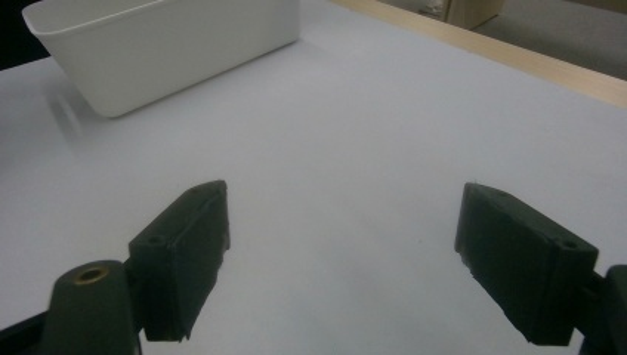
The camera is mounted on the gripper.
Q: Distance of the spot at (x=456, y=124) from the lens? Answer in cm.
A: About 29.8 centimetres from the camera.
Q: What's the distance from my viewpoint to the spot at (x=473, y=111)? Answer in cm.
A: 31.0 centimetres.
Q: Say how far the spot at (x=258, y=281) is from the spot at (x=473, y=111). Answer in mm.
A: I get 253 millimetres.
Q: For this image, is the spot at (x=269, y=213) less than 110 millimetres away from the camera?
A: No
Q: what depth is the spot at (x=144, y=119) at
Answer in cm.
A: It's about 33.1 centimetres away.
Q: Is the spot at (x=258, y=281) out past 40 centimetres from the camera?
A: No
